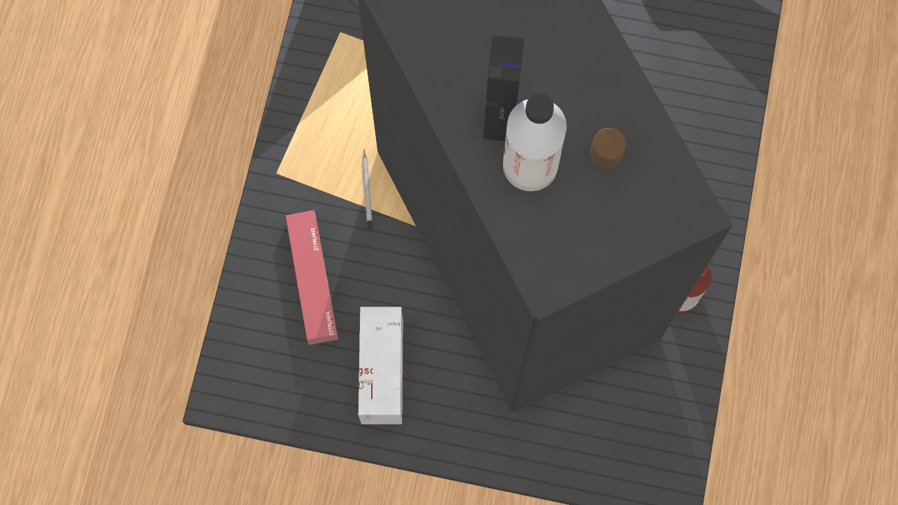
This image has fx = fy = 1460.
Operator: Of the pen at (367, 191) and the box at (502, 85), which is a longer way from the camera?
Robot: pen
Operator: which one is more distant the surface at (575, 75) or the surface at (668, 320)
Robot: surface at (668, 320)
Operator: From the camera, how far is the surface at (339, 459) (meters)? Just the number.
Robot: 3.01
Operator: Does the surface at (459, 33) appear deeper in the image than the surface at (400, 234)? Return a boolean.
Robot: false
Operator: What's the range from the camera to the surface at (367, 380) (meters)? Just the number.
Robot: 2.19
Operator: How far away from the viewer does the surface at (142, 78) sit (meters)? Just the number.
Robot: 3.25
